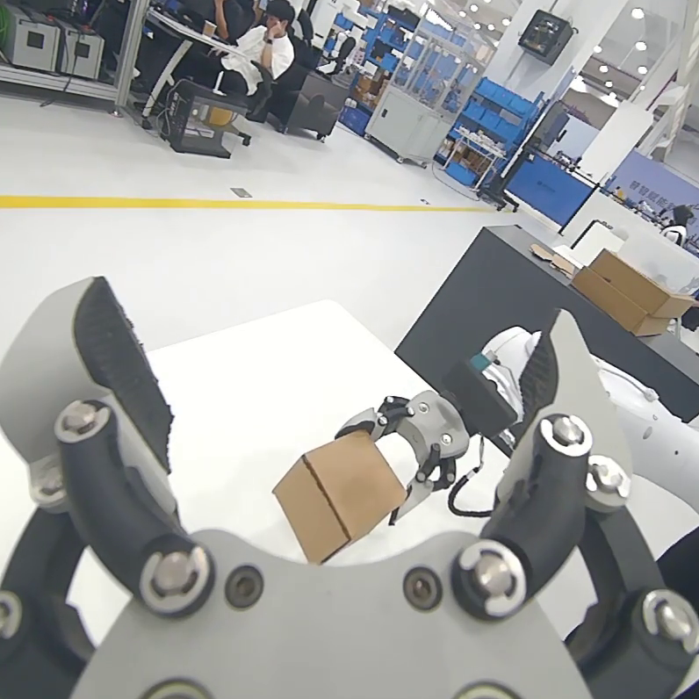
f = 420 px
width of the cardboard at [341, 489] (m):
0.105
